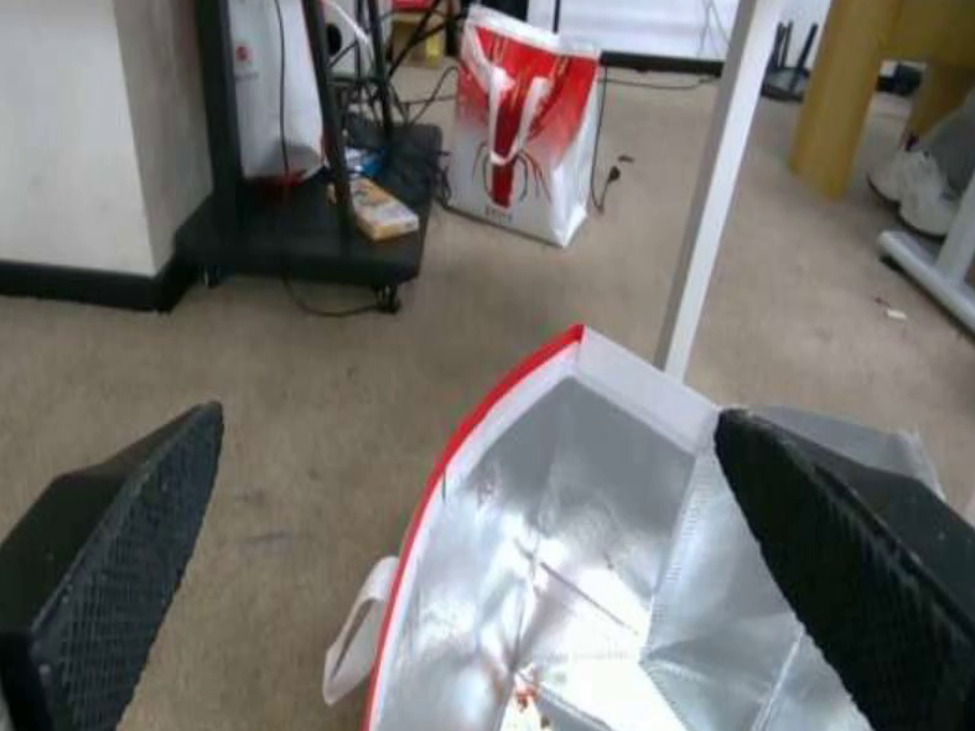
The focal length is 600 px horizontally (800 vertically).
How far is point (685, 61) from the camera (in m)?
2.636
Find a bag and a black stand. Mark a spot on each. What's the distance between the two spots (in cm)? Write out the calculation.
Bag: pixel (523, 150), depth ≈ 121.1 cm
Black stand: pixel (288, 234), depth ≈ 105.2 cm
Gap across the image ≈ 47.1 cm
Depth gap = 121.1 - 105.2 = 15.9 cm
Straight-line distance = √(gap across the image² + depth gap²) = √(47.1² + 15.9²) = 49.7 cm
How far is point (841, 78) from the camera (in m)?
1.559
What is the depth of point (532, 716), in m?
0.530
